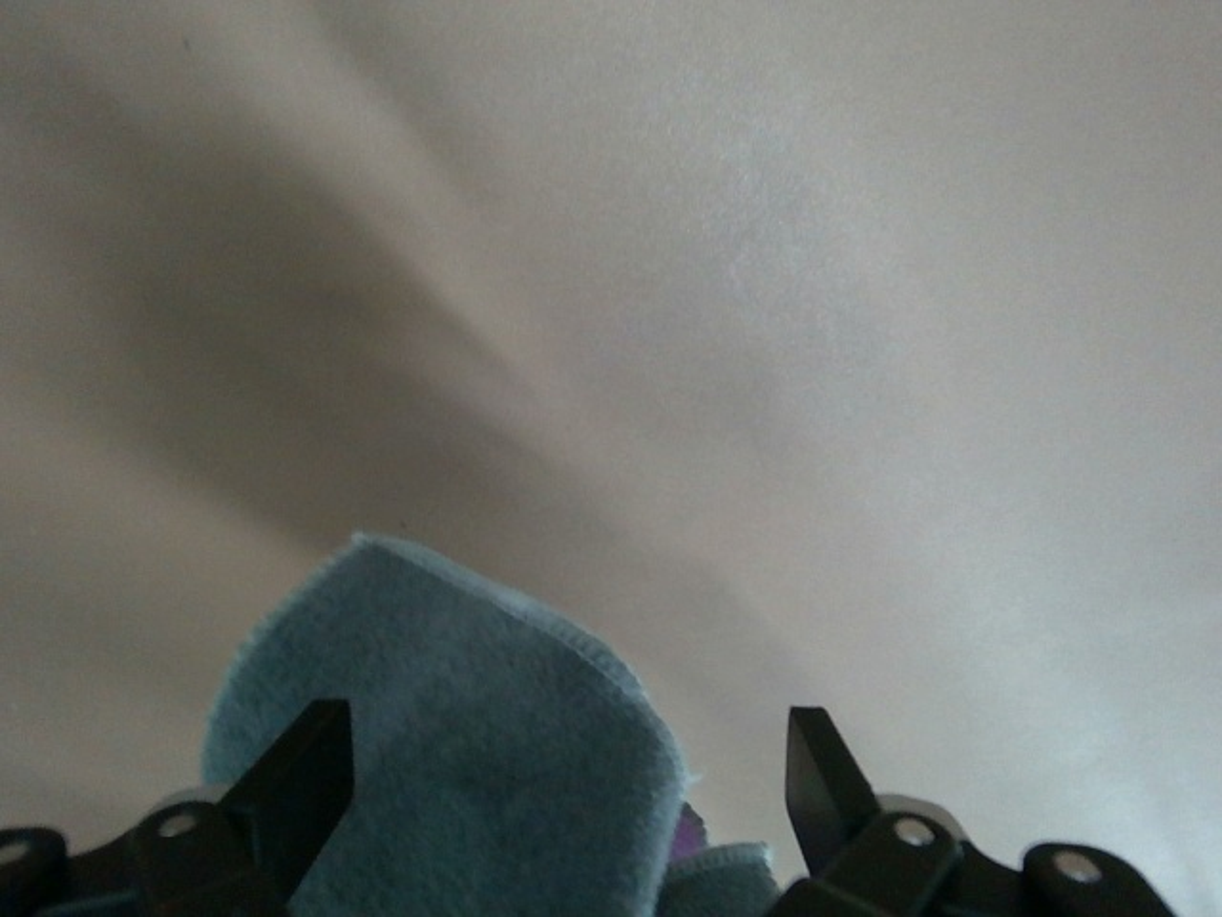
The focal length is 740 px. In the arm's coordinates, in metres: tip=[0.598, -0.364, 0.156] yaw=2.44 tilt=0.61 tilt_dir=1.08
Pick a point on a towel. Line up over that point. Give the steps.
Towel: pixel (459, 736)
Going straight down, the gripper lands at: (566, 711)
Error right in the picture ≈ -0.026 m
Error up in the picture ≈ -0.005 m
Picture right, in the arm's axes = (cos(yaw), sin(yaw)) = (cos(2.44), sin(2.44)) = (-0.764, 0.645)
Picture up, in the arm's axes = (-sin(yaw), cos(yaw)) = (-0.645, -0.764)
Move = error right · picture right + error up · picture up = -0.026 · (-0.764, 0.645) + (-0.005) · (-0.645, -0.764) = (0.023, -0.013) m
Goal = tip + move = (0.598, -0.364) + (0.023, -0.013) = (0.621, -0.377) m
Length of the move = √(0.023² + (-0.013)²) = 0.026 m
Lined up to begin with (within 0.02 m)? 0.026 ≥ 0.02, so no
